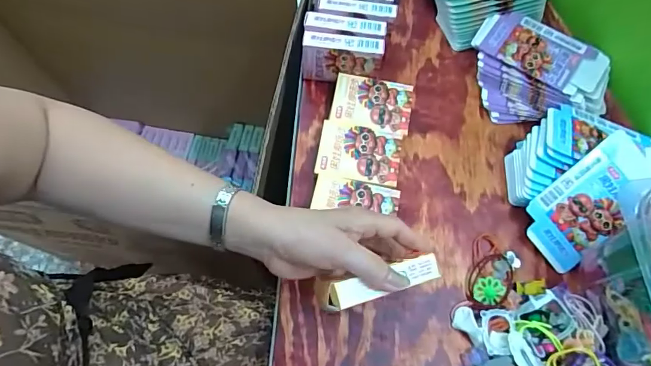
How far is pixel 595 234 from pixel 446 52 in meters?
0.284

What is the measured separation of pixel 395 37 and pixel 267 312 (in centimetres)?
38.4

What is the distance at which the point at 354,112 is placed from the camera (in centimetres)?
49.9

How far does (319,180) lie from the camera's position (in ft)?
1.546

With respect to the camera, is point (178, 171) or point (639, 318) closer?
point (178, 171)

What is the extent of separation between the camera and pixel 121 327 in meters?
0.398

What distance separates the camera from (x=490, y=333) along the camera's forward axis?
433 mm

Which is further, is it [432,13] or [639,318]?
[432,13]

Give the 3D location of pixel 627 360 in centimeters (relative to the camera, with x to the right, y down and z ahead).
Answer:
(27.7, 16.3, 39.4)

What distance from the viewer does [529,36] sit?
21.17 inches

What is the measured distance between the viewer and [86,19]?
2.480 feet

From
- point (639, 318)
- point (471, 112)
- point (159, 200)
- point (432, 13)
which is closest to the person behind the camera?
point (159, 200)

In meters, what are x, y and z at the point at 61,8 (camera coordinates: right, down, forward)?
(-0.448, -0.297, 0.740)

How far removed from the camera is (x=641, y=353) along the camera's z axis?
382 millimetres

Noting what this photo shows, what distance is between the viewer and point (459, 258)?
1.532 ft

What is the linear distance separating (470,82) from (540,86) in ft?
0.268

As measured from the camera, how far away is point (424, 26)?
58.5 centimetres

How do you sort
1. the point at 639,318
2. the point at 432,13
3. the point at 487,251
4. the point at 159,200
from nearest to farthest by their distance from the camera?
the point at 159,200, the point at 639,318, the point at 487,251, the point at 432,13

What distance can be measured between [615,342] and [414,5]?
1.530ft

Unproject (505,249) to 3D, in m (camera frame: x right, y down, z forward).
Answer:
(0.198, 0.072, 0.472)

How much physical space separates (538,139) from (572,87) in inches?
3.58

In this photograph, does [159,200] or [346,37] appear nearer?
[159,200]

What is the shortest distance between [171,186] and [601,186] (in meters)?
0.433
